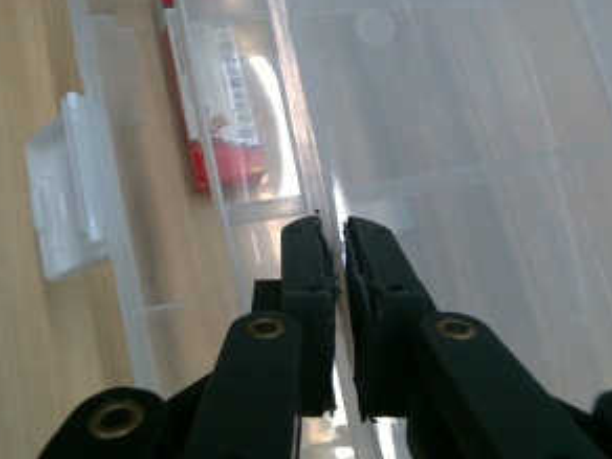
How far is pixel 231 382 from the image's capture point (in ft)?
0.20

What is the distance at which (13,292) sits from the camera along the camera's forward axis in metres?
0.24

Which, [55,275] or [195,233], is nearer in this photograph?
[55,275]

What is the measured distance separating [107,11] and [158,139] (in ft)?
0.30

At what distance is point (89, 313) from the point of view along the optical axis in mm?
247

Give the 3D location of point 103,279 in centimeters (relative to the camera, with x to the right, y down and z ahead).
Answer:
(-11.5, 2.8, 25.3)

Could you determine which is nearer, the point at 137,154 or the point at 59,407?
the point at 59,407

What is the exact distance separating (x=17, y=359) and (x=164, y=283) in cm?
8.4

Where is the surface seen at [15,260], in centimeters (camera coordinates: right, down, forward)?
(-16.0, 1.7, 24.4)

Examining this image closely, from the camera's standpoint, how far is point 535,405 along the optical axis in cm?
5.6

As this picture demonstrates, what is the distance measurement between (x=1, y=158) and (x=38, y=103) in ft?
0.13

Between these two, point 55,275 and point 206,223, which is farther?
point 206,223

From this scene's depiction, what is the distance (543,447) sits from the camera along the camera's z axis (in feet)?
0.17

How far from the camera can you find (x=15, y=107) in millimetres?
260

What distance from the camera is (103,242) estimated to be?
0.547ft

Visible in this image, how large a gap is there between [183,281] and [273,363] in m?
0.21

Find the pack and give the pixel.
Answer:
(216, 91)

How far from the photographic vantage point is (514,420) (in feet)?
0.18
